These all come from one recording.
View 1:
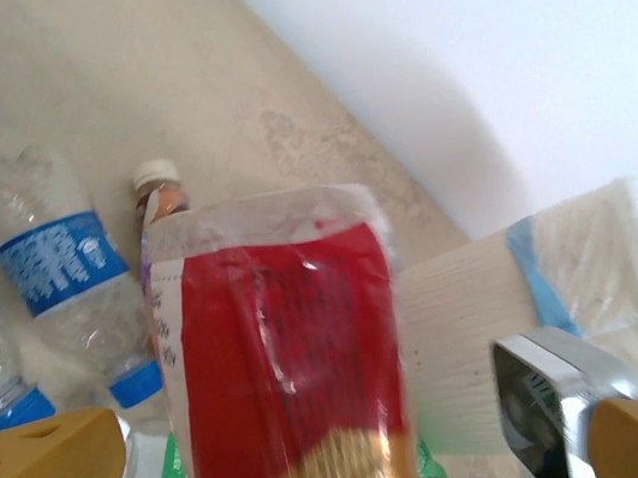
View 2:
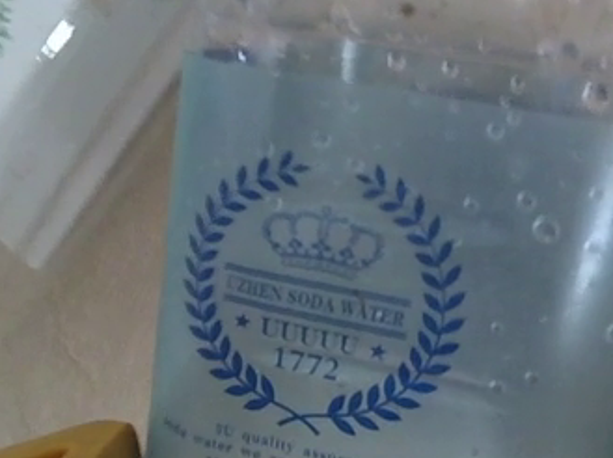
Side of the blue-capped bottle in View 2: right.
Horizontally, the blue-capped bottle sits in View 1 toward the left.
